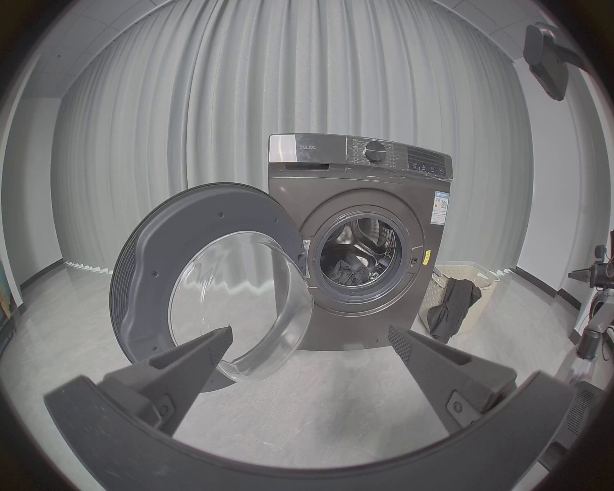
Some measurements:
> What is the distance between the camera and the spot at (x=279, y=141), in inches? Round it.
16 in
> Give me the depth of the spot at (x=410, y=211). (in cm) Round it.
48 cm
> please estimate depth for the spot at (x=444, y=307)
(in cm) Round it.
61 cm
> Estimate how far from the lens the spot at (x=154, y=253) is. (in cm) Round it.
17 cm
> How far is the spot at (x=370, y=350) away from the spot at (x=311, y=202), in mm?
724 mm
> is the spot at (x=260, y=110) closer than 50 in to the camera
yes
